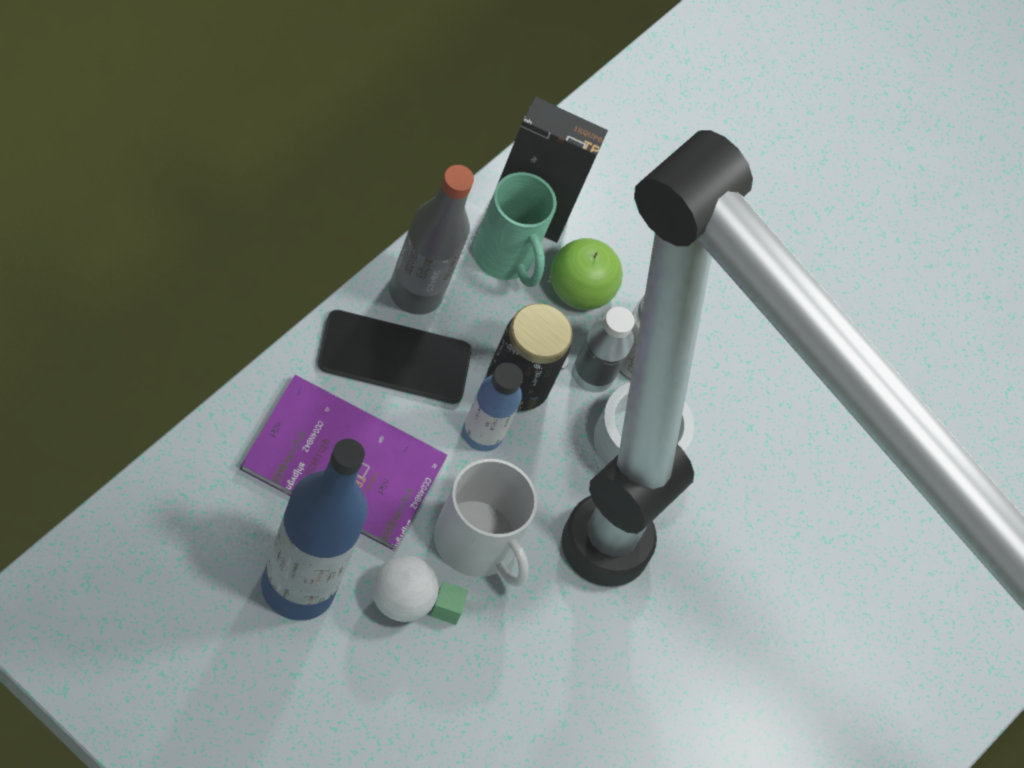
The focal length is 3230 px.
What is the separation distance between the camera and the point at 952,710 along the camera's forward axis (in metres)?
3.35

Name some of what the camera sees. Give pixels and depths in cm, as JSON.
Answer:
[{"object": "cube", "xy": [449, 603], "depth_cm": 325.3}, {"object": "jar", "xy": [535, 350], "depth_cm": 330.6}]

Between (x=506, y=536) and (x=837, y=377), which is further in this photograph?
(x=506, y=536)

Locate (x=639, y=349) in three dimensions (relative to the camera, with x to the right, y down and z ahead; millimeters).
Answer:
(119, -32, 3026)

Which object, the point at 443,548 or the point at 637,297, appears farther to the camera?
the point at 637,297

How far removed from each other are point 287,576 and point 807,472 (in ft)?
2.01

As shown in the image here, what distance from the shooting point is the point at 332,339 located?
3389mm

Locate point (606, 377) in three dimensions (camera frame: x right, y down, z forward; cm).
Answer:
(10.0, -0.7, 340.9)

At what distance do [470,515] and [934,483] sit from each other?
660mm

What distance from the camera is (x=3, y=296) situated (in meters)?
4.37

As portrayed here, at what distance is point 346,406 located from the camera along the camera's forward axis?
131.95 inches

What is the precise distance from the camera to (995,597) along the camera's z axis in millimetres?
3425

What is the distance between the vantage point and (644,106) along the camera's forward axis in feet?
11.89

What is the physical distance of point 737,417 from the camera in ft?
11.35

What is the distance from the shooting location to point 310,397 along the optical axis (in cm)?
334.7

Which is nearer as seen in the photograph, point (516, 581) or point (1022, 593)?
point (1022, 593)

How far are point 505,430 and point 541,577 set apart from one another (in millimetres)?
157

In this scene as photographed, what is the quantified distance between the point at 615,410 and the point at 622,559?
0.18 metres
